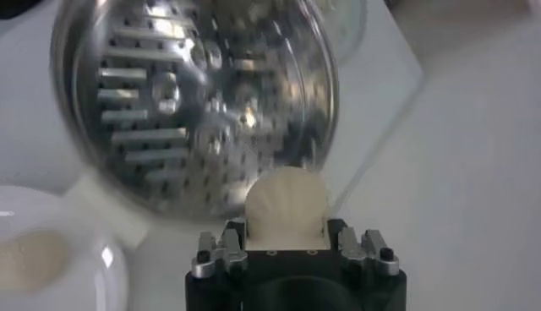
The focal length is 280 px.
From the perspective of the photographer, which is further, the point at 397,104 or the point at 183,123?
the point at 397,104

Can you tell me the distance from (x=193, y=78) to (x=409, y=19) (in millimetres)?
748

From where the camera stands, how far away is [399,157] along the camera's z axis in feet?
2.08

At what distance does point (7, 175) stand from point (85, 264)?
6.37 inches

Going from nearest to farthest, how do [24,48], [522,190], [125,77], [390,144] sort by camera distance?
[125,77] < [24,48] < [522,190] < [390,144]

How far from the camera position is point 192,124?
367mm

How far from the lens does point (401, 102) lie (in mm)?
728

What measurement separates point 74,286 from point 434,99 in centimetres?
80.9

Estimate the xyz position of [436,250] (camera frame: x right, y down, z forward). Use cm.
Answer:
(30.9, 16.9, 52.1)

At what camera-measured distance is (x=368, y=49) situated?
68.8 cm

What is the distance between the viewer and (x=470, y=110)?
0.63 meters

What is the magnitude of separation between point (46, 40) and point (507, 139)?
0.84 m

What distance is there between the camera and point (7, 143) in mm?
374

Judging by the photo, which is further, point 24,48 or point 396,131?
point 396,131

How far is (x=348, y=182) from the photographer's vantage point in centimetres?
64.8

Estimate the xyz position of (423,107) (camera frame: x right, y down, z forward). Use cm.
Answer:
(36.8, -12.9, 67.3)

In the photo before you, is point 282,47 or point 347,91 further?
point 347,91

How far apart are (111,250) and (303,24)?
16.84 inches

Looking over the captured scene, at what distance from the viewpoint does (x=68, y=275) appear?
0.40 m

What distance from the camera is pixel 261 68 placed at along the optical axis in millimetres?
391

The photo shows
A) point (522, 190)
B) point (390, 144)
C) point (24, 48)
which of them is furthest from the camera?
point (390, 144)

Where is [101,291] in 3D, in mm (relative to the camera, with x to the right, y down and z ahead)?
(-259, 197, 418)

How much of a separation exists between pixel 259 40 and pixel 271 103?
8.8cm
